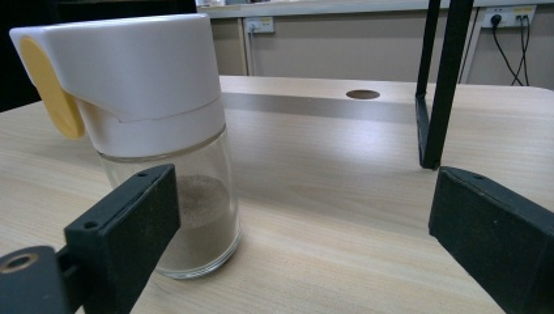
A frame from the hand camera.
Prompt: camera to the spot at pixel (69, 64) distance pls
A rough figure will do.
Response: 4 inches

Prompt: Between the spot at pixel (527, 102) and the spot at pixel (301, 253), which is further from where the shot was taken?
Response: the spot at pixel (527, 102)

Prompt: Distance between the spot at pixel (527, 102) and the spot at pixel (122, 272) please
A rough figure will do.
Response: 23 inches

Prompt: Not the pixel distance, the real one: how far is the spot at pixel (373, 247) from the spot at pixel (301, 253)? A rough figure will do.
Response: 2 inches

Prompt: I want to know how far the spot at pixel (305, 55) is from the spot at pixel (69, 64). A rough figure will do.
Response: 58 inches

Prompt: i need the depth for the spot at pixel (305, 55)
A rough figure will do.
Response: 58 inches

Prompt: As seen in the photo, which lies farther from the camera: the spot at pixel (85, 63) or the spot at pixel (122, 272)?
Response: the spot at pixel (85, 63)

